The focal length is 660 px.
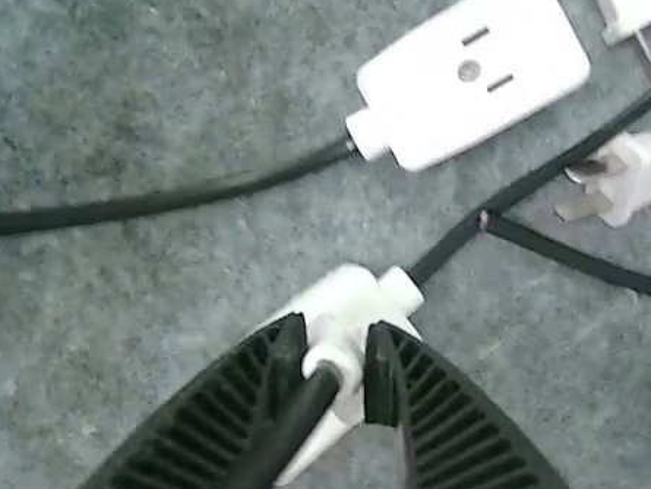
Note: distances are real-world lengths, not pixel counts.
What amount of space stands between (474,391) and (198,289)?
7.7 cm

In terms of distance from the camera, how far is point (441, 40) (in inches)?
5.53

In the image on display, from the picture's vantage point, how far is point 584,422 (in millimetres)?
164

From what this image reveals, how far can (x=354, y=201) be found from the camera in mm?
159

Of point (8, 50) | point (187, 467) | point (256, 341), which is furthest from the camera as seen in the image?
point (8, 50)

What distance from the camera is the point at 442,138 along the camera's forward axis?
0.15m

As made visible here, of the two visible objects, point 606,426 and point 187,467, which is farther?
point 606,426

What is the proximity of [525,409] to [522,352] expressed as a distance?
0.01 m

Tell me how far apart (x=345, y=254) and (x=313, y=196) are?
0.62 inches

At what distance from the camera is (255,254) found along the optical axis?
0.523 ft

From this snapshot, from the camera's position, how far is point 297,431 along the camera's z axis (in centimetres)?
10.3

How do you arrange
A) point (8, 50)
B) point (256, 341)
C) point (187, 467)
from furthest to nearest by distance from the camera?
point (8, 50) > point (256, 341) > point (187, 467)

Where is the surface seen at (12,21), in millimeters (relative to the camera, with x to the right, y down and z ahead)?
(-70, -50, 154)

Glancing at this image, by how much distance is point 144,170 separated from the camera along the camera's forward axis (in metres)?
0.16

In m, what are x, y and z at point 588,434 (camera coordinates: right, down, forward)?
(0.067, 0.049, 0.165)

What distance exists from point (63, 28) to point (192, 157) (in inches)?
1.56

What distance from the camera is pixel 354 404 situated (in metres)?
0.13

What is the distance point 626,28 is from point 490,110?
0.152ft

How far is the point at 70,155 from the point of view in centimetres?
15.7

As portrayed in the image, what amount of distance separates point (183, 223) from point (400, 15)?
0.233 feet

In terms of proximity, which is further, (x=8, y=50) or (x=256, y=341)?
(x=8, y=50)

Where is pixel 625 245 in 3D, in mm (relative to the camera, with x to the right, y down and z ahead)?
(76, 0, 162)

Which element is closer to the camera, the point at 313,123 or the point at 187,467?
the point at 187,467
